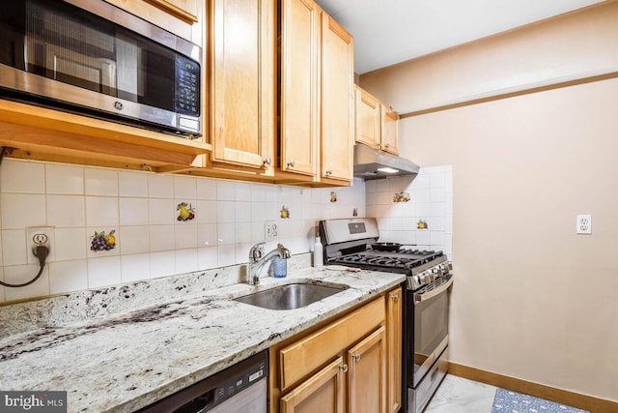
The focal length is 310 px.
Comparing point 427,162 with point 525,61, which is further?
point 427,162

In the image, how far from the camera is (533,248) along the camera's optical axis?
6.98ft

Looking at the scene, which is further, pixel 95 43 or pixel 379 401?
pixel 379 401

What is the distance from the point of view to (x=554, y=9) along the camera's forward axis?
6.09 feet

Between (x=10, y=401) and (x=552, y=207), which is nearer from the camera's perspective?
(x=10, y=401)

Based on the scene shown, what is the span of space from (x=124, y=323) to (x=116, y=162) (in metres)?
0.60

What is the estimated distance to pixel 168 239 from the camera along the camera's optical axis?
1.35 m

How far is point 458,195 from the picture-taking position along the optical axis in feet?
7.93

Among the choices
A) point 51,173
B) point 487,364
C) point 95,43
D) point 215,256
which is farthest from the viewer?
point 487,364

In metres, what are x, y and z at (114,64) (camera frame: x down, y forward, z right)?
(-0.38, 0.82, -0.52)

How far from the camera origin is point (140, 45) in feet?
2.88

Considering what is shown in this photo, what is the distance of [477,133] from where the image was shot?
2338 mm

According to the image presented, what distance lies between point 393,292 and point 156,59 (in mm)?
1560

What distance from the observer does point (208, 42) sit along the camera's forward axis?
1125 mm

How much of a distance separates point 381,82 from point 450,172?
38.5 inches

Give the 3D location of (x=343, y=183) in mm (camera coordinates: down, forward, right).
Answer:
(-145, 1922, 215)

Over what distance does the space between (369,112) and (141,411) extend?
2.10m

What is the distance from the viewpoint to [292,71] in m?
1.51

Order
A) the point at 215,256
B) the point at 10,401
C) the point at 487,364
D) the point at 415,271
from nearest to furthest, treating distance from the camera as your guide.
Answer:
1. the point at 10,401
2. the point at 215,256
3. the point at 415,271
4. the point at 487,364

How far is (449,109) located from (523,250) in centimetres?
119

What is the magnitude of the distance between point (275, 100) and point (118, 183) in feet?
2.53

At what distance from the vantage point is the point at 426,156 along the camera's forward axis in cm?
257

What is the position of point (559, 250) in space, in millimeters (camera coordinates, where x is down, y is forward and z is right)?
(290, 2045, 1673)
